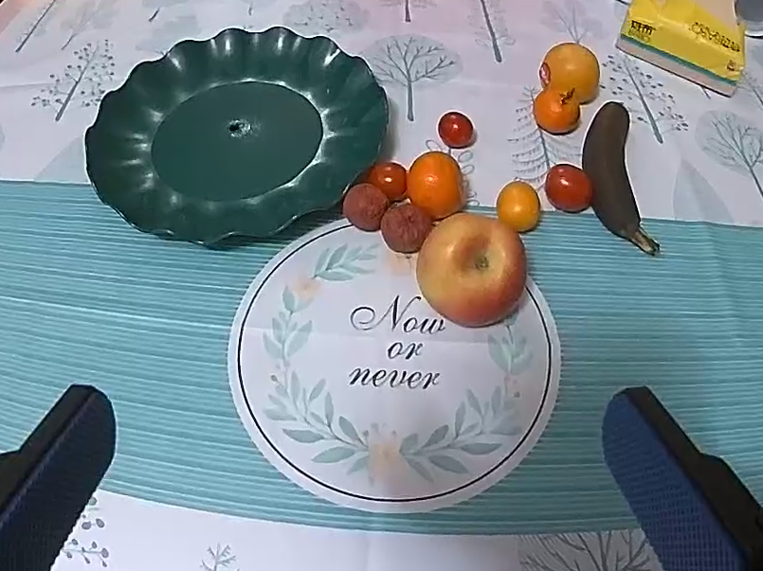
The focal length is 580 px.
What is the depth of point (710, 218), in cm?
41.0
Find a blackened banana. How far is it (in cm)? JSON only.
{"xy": [609, 169], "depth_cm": 40.4}
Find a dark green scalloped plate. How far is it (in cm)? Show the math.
Position in the image: (129, 145)
Edges: (88, 176), (386, 96)
Size in pixels = sqrt((386 - 88)**2 + (176 - 96)**2) = 309 px
Actual size ~ 24.3 cm
Depth = focal length * actual size / size in pixels = 580 * 24.3 / 309 = 45.6 cm
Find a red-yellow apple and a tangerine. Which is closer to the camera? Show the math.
Red-yellow apple: pixel (472, 270), depth ~ 33.0 cm
Tangerine: pixel (437, 185), depth ~ 38.4 cm
Depths: 33.0 < 38.4
Closer to the camera: red-yellow apple
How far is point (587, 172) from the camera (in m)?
0.415
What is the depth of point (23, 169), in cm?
45.4
